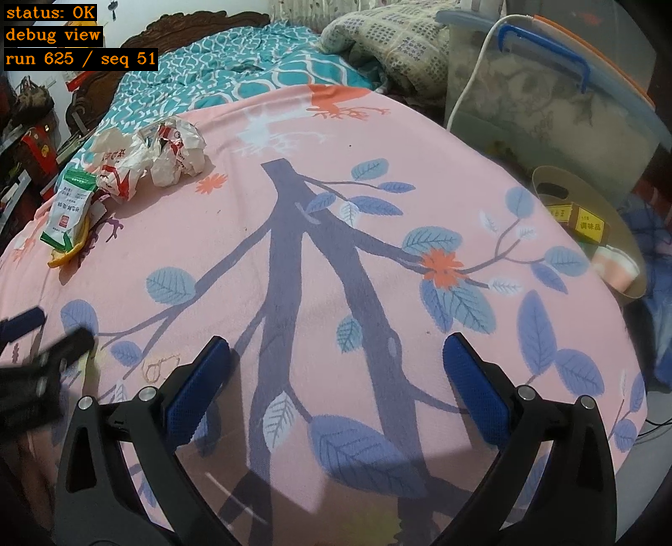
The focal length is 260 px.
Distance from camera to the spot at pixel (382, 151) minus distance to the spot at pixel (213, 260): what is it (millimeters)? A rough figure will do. about 79 millimeters
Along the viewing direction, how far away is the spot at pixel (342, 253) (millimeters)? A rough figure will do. about 148 millimeters
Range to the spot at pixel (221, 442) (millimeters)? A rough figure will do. about 87 millimeters
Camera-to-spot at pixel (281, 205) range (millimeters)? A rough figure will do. about 179 millimeters
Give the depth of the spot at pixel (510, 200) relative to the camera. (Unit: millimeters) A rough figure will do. about 175 millimeters
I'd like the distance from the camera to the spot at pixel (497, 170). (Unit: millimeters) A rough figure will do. about 201 millimeters
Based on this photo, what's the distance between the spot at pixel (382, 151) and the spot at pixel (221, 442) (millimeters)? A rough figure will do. about 255 millimeters
